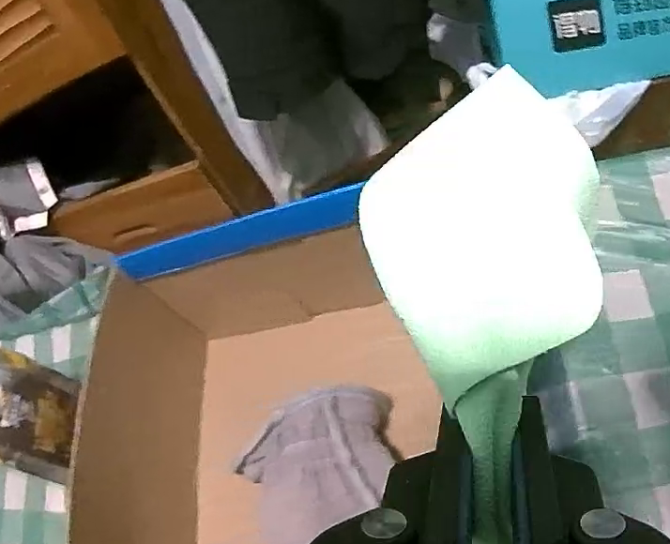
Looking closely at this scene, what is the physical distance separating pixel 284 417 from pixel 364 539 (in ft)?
0.736

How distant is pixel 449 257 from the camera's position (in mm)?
114

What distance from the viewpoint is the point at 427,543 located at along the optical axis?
0.255 ft

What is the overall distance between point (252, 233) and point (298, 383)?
4.43 inches

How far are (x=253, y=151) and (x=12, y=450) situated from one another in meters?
0.519

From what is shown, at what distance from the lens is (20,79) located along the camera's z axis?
692mm

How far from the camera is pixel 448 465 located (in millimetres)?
93

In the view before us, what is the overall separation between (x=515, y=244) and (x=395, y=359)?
25.7 cm

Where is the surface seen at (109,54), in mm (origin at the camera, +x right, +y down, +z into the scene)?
(-305, -268, 667)

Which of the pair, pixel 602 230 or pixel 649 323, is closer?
pixel 649 323

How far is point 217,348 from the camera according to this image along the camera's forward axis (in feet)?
1.405

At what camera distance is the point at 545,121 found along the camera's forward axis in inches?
4.73

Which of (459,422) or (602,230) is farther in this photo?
(602,230)

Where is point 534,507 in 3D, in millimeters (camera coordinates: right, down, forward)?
(29, 37, 81)

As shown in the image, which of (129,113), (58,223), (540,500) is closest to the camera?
(540,500)

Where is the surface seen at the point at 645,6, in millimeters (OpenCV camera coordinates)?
(269, -247, 428)

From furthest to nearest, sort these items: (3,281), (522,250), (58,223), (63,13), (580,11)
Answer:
(58,223)
(3,281)
(63,13)
(580,11)
(522,250)

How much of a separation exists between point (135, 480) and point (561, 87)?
0.478 meters

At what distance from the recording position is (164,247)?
34.3 cm

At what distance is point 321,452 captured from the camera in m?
0.289

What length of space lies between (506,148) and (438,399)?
0.241 m

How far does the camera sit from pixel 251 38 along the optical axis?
1.779 ft

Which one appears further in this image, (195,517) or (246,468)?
(195,517)
